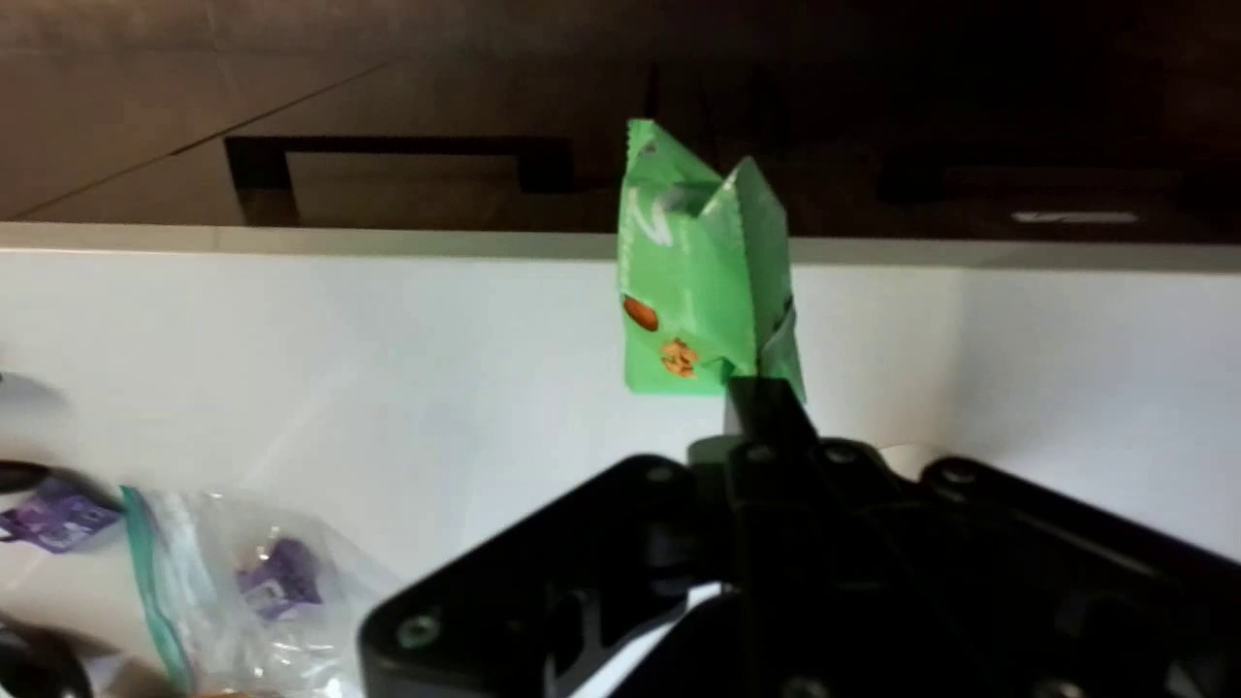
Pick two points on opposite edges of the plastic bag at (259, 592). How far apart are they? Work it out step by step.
True size: about 13.7 cm
Edges: (138, 590), (344, 595)
Size in pixels = sqrt((344 - 138)^2 + (595 - 590)^2) = 206 px
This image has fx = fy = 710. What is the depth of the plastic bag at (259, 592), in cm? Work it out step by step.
Distance = focal length * true size / size in pixels = 710 * 13.7 / 206 = 47.2 cm
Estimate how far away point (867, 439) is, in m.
0.396
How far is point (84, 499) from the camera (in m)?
0.441
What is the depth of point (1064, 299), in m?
0.344
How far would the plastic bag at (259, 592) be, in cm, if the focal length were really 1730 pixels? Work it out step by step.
Distance = focal length * true size / size in pixels = 1730 * 13.7 / 206 = 115.1 cm
